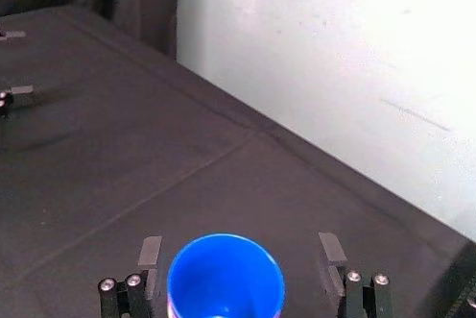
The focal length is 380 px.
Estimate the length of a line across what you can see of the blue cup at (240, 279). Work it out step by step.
Physical size ≈ 6.7 cm
Edge pixels: (168, 288), (281, 274)
Apparent size = √((281 - 168)² + (288 - 274)²) = 114 px
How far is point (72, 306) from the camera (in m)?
0.295
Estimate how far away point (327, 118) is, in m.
0.764
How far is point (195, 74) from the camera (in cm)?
60.2
